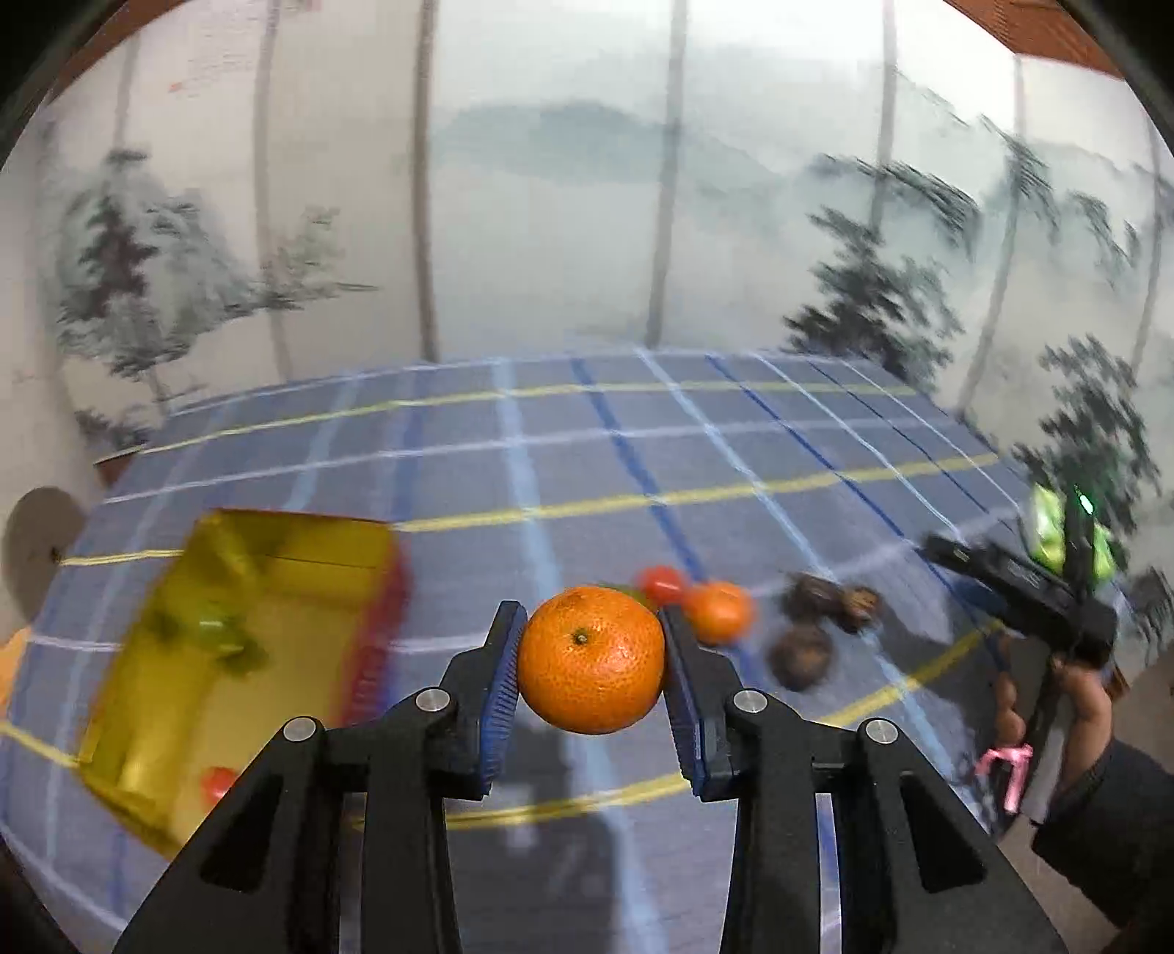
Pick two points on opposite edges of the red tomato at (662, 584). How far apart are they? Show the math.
True size ~ 2.9 cm
Opposite edges: (648, 568), (678, 602)
Size in the image = sqrt((678 - 648)**2 + (602 - 568)**2) = 45 px
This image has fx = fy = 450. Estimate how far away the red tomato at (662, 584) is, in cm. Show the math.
Depth = focal length * true size / size in the image = 450 * 2.9 / 45 = 29.0 cm
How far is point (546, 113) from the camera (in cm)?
63.0
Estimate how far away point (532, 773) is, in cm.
19.6
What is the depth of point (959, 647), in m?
0.249
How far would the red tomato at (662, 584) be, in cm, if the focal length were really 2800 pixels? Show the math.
Depth = focal length * true size / size in the image = 2800 * 2.9 / 45 = 180.4 cm
